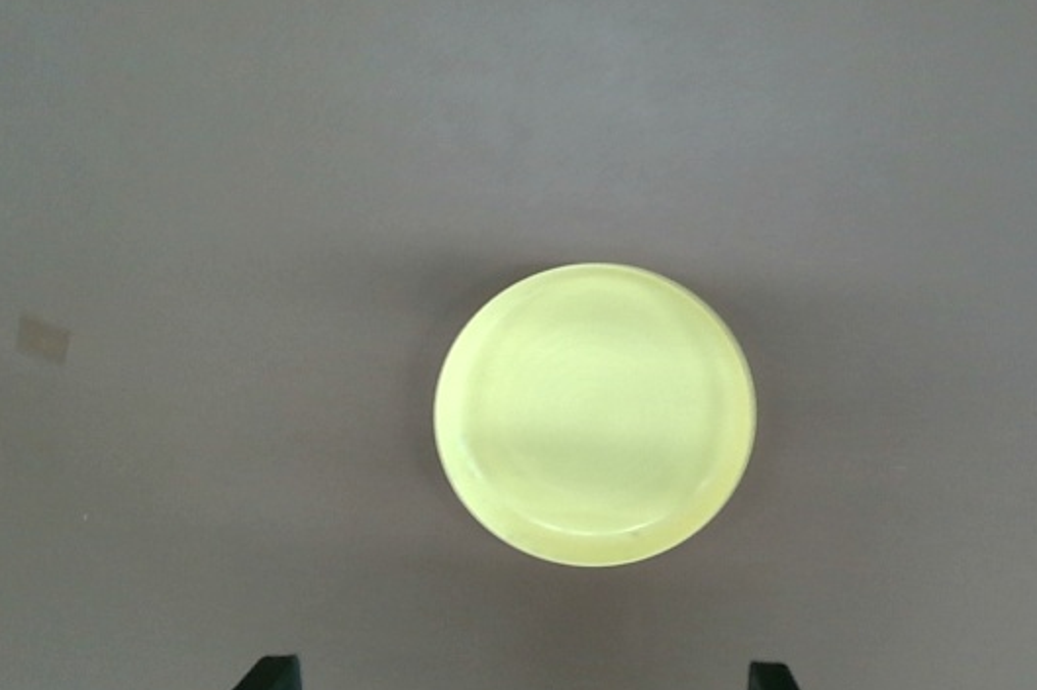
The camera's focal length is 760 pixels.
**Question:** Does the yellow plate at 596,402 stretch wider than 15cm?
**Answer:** yep

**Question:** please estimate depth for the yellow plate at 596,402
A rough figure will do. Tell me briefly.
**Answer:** The yellow plate at 596,402 is at a depth of 45cm.

